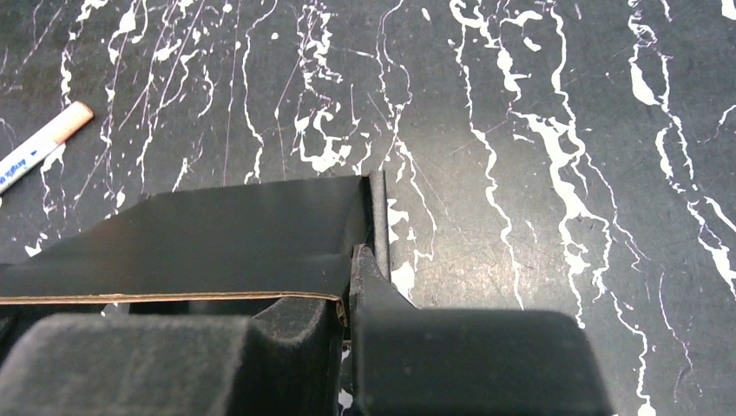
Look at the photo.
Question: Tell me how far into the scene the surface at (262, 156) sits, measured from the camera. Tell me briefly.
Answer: Around 23.0 centimetres.

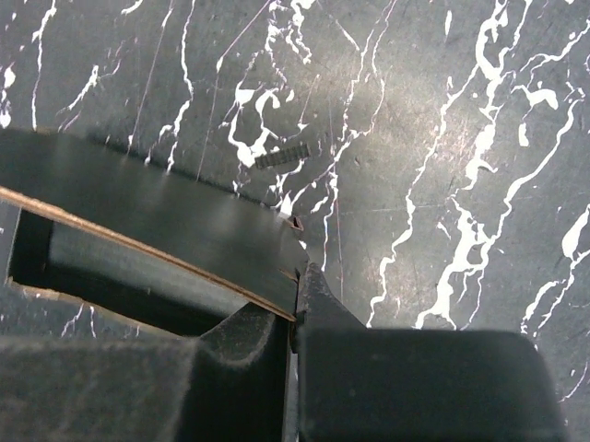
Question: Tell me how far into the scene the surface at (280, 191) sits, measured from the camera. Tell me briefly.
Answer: Around 22.0 centimetres.

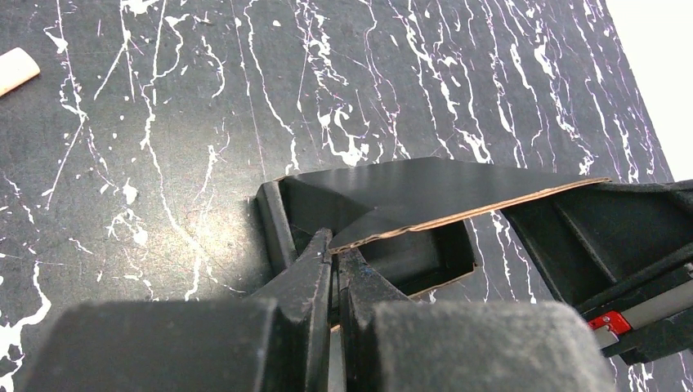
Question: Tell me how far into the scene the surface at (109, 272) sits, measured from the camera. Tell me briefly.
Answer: Around 16.0 centimetres.

